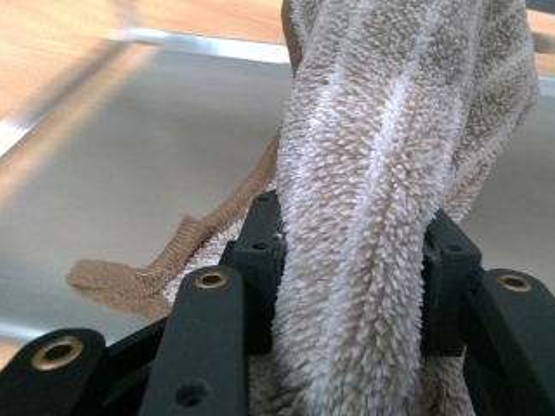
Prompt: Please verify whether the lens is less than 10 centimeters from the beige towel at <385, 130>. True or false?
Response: True

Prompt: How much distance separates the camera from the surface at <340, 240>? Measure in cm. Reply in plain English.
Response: 7.8 centimeters from the camera.

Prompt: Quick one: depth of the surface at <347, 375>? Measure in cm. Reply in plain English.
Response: It's roughly 6.8 centimeters from the lens.

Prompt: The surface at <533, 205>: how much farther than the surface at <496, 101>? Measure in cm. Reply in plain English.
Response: 8.0 centimeters farther.

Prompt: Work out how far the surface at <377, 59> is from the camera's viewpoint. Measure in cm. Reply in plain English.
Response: Around 9.2 centimeters.

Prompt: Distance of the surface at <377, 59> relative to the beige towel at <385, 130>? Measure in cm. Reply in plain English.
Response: Somewhere around 2.0 centimeters.

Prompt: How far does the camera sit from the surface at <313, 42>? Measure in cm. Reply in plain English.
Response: The depth is 10.1 centimeters.

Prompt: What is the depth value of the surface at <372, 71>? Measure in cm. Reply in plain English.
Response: It's roughly 9.2 centimeters from the lens.

